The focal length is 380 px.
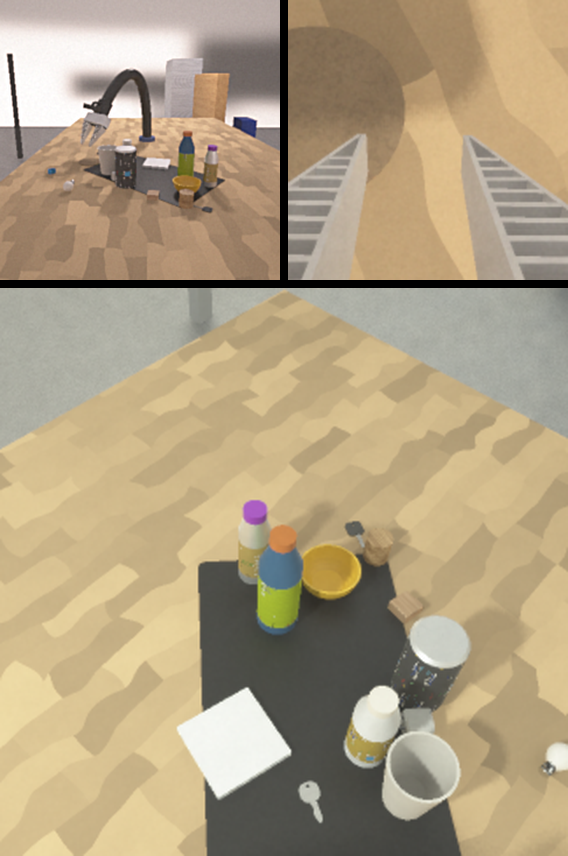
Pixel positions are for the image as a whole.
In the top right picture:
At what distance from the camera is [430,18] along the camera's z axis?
0.712 ft

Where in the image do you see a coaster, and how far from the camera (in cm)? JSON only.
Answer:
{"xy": [309, 104], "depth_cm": 19.2}

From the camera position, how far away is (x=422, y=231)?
0.638ft

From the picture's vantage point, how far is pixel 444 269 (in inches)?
7.60

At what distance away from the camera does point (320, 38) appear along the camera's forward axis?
0.20 meters

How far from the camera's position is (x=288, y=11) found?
203mm
